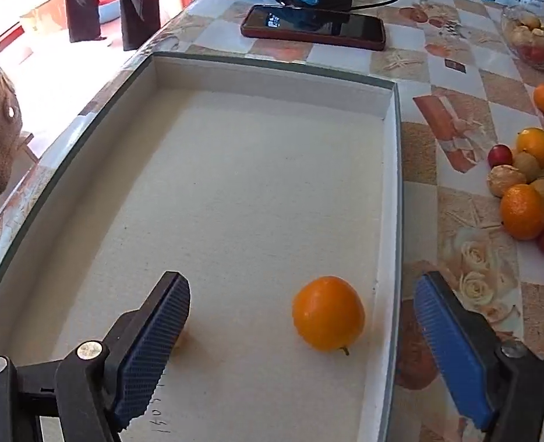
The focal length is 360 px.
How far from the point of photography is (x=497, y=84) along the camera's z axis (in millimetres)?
311

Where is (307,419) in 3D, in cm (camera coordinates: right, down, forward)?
(1.5, 9.7, 15.4)

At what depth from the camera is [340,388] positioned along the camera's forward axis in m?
0.16

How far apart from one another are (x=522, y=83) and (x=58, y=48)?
6.041 ft

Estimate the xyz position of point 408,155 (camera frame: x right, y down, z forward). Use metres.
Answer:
(0.102, -0.049, 0.253)

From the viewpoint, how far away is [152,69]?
27.7cm

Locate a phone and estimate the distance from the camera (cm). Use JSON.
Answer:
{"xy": [314, 27], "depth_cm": 35.2}

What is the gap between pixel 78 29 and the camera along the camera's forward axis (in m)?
1.24

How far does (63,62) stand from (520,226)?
1792mm

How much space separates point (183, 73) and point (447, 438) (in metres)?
0.32

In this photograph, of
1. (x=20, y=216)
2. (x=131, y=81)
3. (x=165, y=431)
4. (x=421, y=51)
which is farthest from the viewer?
(x=421, y=51)

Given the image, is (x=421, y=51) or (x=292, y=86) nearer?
(x=292, y=86)

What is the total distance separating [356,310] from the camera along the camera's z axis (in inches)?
6.24

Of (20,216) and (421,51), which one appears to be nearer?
(20,216)

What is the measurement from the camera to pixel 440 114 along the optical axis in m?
0.28

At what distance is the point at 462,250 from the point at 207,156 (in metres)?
0.18

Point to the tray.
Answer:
(390,194)

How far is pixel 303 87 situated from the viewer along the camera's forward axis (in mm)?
271

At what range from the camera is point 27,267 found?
18.6 cm
